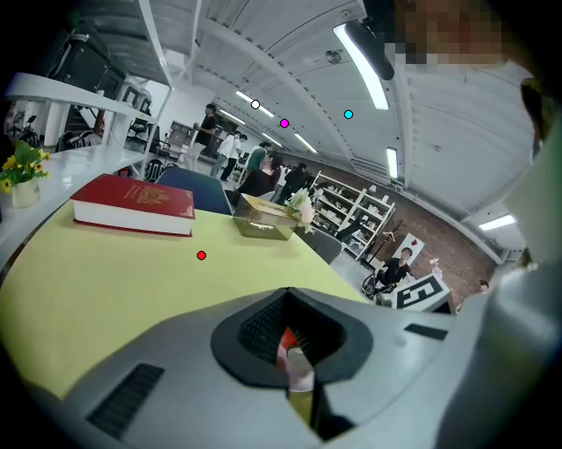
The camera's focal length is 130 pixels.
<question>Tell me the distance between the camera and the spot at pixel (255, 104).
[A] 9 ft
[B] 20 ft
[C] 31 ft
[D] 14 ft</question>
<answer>[A]</answer>
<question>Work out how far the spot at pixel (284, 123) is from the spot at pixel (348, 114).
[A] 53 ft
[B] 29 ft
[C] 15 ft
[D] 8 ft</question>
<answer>[D]</answer>
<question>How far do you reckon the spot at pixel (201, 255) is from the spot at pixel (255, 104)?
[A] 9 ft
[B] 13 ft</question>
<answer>[B]</answer>
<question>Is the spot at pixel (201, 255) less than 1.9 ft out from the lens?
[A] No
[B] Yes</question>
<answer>[B]</answer>
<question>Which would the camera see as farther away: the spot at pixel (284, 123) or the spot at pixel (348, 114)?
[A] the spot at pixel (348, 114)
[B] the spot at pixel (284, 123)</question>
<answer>[B]</answer>
